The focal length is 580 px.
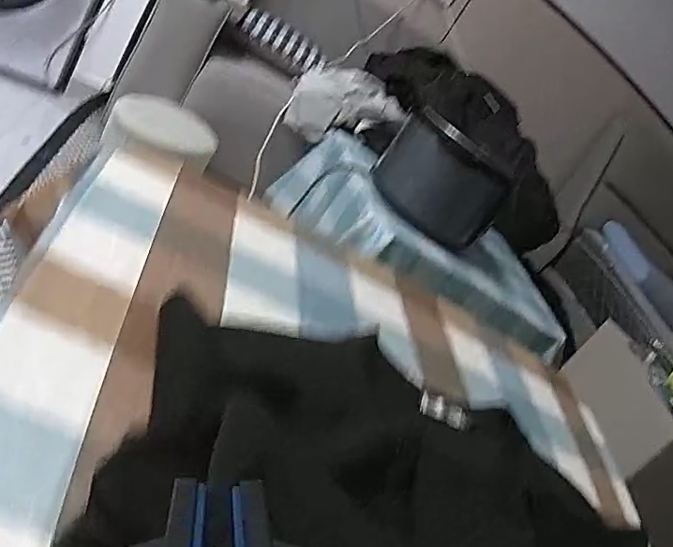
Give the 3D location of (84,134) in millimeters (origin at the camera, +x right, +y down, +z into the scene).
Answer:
(-775, -463, 1669)

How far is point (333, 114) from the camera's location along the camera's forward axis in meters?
1.667

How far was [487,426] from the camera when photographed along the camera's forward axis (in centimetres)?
55.1

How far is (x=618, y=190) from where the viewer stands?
112.99 inches

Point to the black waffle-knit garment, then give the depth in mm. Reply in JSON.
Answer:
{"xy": [470, 510], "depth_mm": 421}

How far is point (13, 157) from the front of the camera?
1.360m

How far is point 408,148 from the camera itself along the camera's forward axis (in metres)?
1.284

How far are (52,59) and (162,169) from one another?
149.2 centimetres

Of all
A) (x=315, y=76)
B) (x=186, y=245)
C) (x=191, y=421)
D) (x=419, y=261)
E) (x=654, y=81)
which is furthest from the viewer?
(x=654, y=81)

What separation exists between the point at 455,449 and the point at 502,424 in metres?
0.109

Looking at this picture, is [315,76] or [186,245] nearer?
[186,245]

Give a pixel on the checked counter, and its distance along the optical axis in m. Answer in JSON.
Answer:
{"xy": [67, 341], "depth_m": 0.325}

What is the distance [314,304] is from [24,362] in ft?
0.978

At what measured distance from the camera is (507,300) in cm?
137.7

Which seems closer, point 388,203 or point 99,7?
point 388,203

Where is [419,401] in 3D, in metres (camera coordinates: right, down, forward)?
(0.077, 0.113, 0.509)

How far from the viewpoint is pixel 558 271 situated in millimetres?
2904

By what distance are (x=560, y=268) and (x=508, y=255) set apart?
1.229 m

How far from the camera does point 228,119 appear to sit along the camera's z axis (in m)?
1.683
